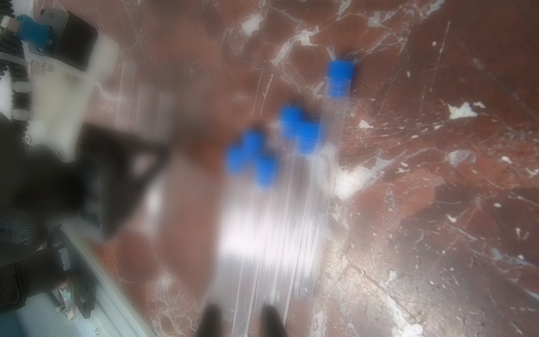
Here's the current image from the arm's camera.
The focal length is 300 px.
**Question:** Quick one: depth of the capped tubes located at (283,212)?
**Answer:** 23.3cm

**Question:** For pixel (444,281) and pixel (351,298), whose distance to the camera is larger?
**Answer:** pixel (351,298)

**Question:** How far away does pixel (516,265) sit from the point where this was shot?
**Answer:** 16.5cm

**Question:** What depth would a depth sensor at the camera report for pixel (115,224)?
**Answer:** 21.8cm

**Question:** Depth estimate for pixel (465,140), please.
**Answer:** 17.0cm

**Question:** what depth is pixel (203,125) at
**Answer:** 27.7cm

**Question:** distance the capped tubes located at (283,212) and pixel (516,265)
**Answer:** 13.3cm

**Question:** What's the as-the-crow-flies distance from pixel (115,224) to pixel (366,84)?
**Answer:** 20.1cm

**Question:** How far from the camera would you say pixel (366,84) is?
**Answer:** 19.4cm

